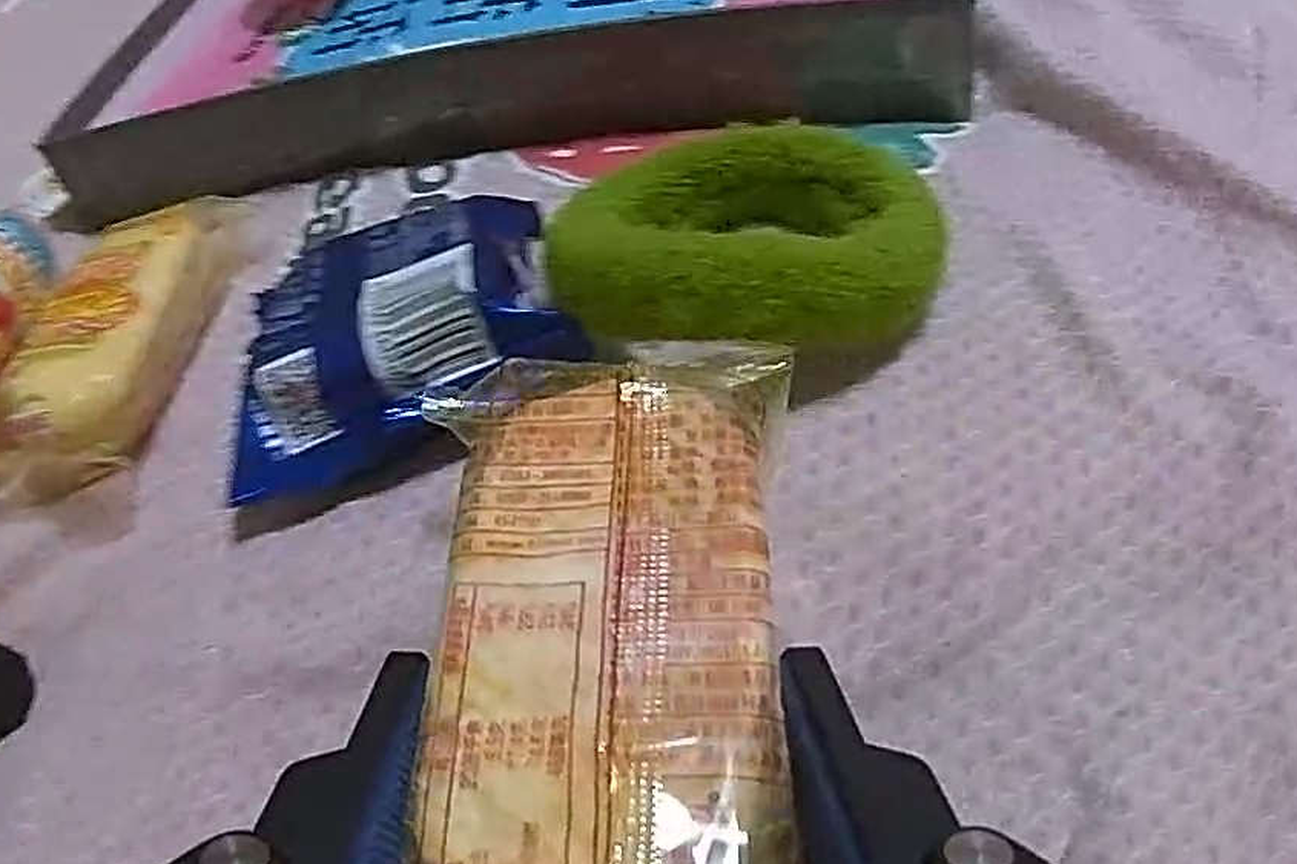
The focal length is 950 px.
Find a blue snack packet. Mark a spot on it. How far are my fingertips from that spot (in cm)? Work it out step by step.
Where the fingertips would meet: at (617, 693), depth ≈ 12.9 cm
Blue snack packet: at (392, 312), depth ≈ 16.5 cm
Forward = object depth - fingertip depth = 16.5 - 12.9 = 3.6 cm
Right of the fingertips ≈ -4.0 cm
Down from the fingertips ≈ -5.8 cm
Distance = √(forward² + right² + down²) = √(3.6² + (-4.0)² + (-5.8)²) = 7.9 cm
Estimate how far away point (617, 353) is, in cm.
16.3
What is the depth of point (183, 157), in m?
0.272
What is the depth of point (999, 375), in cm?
15.5
